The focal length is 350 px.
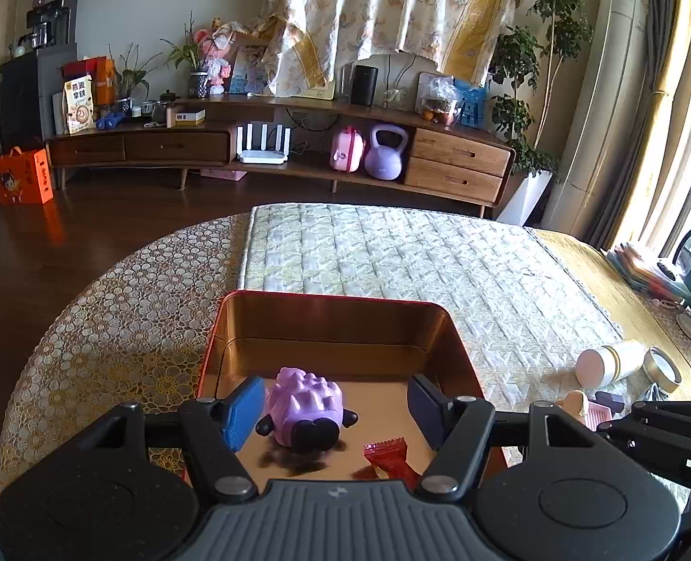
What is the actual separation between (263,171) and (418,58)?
3.311 ft

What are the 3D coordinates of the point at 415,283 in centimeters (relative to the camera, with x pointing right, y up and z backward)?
(8.4, -0.4, -42.0)

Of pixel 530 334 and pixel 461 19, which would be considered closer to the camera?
pixel 530 334

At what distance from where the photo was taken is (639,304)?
19.50 inches

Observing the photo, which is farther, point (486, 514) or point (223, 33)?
point (223, 33)

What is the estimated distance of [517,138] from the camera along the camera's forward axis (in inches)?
62.98

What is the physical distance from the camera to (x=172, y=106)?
1.392 m

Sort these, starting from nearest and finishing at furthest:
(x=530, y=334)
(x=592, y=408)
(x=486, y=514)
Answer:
(x=486, y=514)
(x=592, y=408)
(x=530, y=334)

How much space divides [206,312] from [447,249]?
340 mm

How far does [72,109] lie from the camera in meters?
1.305

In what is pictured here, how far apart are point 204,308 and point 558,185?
1.986 m

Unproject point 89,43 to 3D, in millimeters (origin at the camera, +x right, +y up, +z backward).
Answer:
(-1501, 1448, -1310)

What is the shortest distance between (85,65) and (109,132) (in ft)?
1.820

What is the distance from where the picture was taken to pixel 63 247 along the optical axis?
1.153 m

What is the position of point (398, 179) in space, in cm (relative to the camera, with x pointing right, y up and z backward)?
(25.8, 48.7, -164.6)

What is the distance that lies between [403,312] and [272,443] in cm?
14.7

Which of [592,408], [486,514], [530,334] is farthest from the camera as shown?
[530,334]

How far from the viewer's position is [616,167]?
4.571 ft

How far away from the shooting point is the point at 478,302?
0.409 meters

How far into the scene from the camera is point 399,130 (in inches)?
60.34

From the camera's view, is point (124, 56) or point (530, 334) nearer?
point (530, 334)

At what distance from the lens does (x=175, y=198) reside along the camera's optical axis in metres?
1.562

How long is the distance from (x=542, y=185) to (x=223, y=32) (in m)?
1.831
